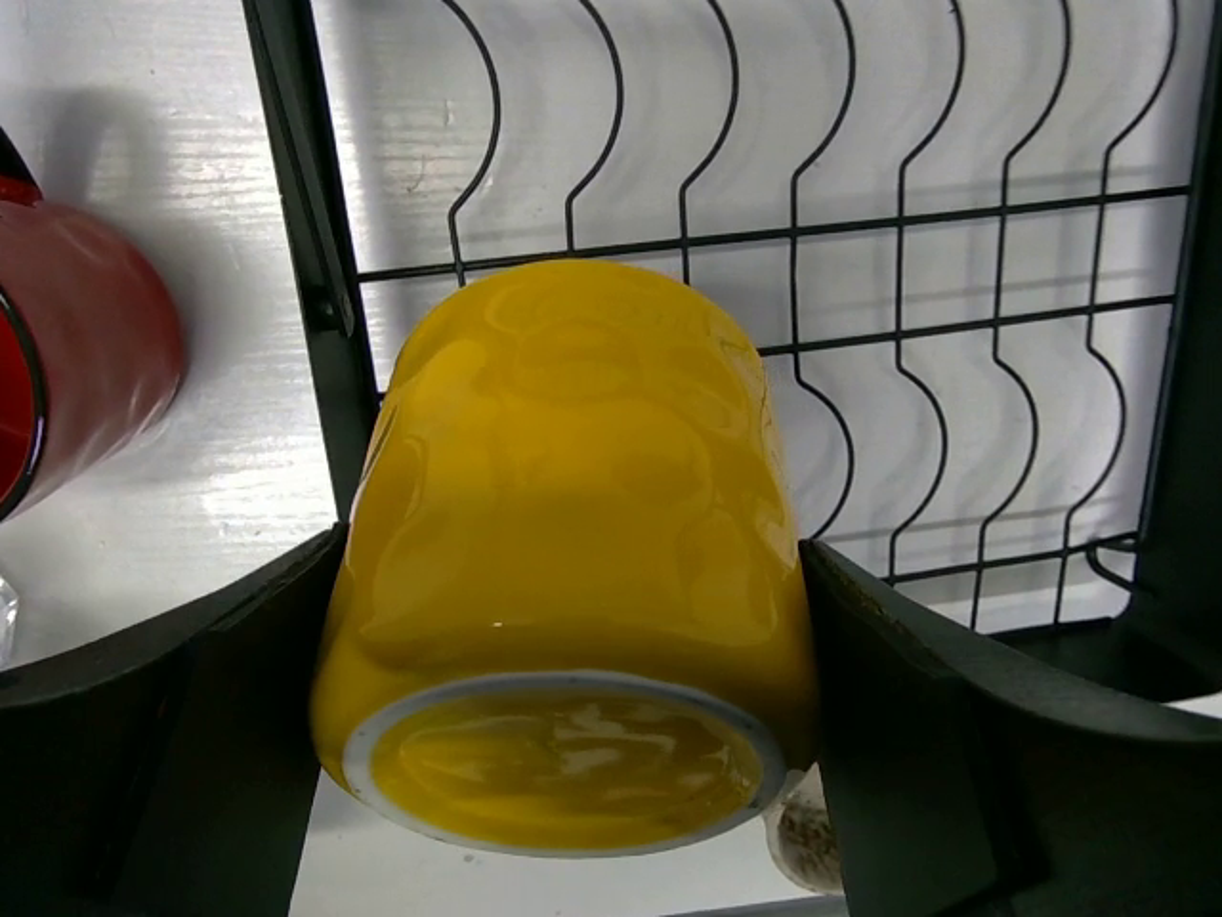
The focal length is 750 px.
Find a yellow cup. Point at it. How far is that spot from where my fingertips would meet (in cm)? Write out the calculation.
Where the fingertips would meet: pixel (578, 552), depth: about 14.9 cm
Yellow cup: pixel (566, 667), depth: about 9.1 cm
Forward = object depth - fingertip depth = 9.1 - 14.9 = -5.8 cm
Right of the fingertips: about 0.1 cm
Down from the fingertips: about 0.7 cm
Straight-line distance = sqrt(forward^2 + right^2 + down^2) = sqrt((-5.8)^2 + 0.1^2 + 0.7^2) = 5.8 cm
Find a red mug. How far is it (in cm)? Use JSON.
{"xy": [90, 333], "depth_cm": 19.0}
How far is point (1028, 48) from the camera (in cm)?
25.1
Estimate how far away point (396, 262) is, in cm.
24.9
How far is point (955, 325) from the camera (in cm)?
27.5
